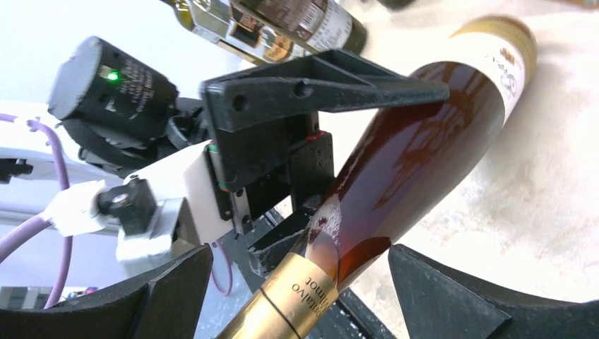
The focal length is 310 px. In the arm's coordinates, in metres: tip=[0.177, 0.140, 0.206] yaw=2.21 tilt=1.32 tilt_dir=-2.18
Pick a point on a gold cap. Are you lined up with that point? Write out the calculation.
Gold cap: pixel (285, 307)
Where the gripper would land, going straight down: (300, 248)
Error right in the picture ~ 0.010 m (measured in the arm's xy plane; from this camera angle, the point appears left of the landing spot)
Error up in the picture ~ -0.026 m
Picture right, in the arm's axes = (cos(yaw), sin(yaw)) = (cos(2.21), sin(2.21)) = (-0.597, 0.803)
Picture up, in the arm's axes = (-sin(yaw), cos(yaw)) = (-0.803, -0.597)
Move = error right * picture right + error up * picture up = 0.010 * (-0.597, 0.803) + (-0.026) * (-0.803, -0.597) = (0.015, 0.024) m
New position = tip + move = (0.177, 0.140) + (0.015, 0.024) = (0.192, 0.164) m
Length of the move = sqrt(0.015**2 + 0.024**2) = 0.028 m
Lined up (within 0.02 m)? 0.028 >= 0.02, so no
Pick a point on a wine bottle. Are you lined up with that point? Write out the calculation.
Wine bottle: pixel (210, 19)
Where the gripper would land, going straight down: (300, 248)
Error right in the picture ~ -0.227 m
Error up in the picture ~ 0.385 m
Picture right, in the arm's axes = (cos(yaw), sin(yaw)) = (cos(2.21), sin(2.21)) = (-0.597, 0.803)
Picture up, in the arm's axes = (-sin(yaw), cos(yaw)) = (-0.803, -0.597)
Move = error right * picture right + error up * picture up = -0.227 * (-0.597, 0.803) + 0.385 * (-0.803, -0.597) = (-0.174, -0.412) m
New position = tip + move = (0.177, 0.140) + (-0.174, -0.412) = (0.003, -0.272) m
Length of the move = sqrt((-0.174)**2 + (-0.412)**2) = 0.447 m
Lined up (within 0.02 m)? 0.447 >= 0.02, so no
